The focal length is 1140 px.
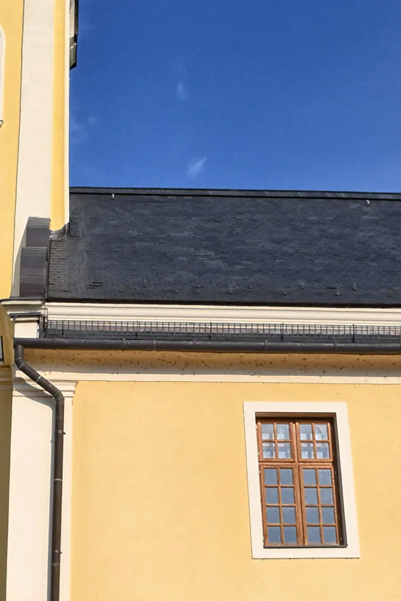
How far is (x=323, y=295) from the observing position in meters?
16.1

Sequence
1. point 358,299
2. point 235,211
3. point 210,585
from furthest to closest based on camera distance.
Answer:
point 235,211
point 358,299
point 210,585

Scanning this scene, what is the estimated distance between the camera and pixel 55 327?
49.2 feet

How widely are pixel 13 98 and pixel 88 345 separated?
891cm

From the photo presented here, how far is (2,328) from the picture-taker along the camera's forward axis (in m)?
17.6

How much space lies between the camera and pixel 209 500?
1363cm

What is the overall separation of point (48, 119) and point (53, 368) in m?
8.21

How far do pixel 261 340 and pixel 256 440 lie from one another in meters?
1.26

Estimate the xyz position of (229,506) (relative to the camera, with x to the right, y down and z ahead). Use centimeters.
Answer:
(34, 247, 1365)

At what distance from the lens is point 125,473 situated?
1366cm

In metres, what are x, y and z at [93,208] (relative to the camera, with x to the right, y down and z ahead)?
(-1.92, -1.63, 20.27)

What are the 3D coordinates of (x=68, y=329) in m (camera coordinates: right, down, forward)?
(-1.76, 0.39, 15.08)

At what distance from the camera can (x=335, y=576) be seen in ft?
44.1

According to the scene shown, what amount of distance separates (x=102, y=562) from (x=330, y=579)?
2681 millimetres

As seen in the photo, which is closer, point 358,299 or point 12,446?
point 12,446

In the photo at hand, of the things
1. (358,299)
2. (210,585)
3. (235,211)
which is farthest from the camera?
(235,211)

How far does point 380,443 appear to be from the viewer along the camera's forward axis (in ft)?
46.8

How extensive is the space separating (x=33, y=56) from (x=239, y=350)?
9.93 metres

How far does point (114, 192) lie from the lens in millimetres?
20751

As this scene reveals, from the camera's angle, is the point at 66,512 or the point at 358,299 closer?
the point at 66,512

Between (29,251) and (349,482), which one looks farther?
(29,251)

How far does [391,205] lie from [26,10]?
8089 millimetres

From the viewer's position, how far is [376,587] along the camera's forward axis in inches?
531
